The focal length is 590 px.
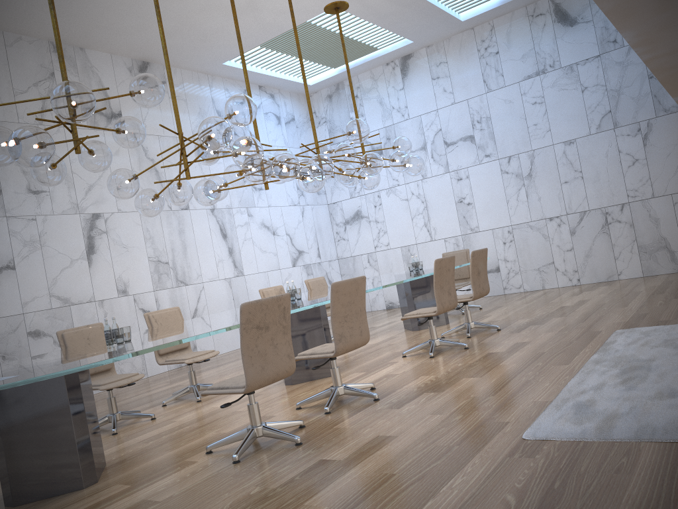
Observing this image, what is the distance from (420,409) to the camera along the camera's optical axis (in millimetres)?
4173

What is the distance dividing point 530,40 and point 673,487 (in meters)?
9.52

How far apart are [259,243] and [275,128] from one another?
257cm

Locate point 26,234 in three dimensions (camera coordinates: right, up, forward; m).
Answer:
(-4.06, 0.25, 7.62)

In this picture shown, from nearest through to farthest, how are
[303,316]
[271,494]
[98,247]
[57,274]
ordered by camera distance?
[271,494] < [303,316] < [57,274] < [98,247]

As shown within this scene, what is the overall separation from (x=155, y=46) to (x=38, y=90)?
76.0 inches

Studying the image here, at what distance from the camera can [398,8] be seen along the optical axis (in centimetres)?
944

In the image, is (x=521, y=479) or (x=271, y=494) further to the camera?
(x=271, y=494)

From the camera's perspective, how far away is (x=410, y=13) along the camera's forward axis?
9.74m

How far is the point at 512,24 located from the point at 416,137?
2.68 meters

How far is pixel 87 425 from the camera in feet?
12.8

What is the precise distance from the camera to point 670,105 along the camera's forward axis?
9.25 metres

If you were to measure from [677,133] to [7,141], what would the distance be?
928 cm

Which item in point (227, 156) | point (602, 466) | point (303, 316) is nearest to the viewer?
point (602, 466)

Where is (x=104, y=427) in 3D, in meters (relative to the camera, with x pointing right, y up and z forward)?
(-2.25, -1.66, 5.64)

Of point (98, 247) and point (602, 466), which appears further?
point (98, 247)

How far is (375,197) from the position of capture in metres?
12.5

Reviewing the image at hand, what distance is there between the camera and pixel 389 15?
31.7 feet

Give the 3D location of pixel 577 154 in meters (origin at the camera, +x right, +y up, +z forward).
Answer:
(4.10, 1.71, 10.09)

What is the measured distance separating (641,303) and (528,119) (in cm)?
459

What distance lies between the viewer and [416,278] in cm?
642

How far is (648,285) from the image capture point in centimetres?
855

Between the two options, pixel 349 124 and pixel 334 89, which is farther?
pixel 334 89
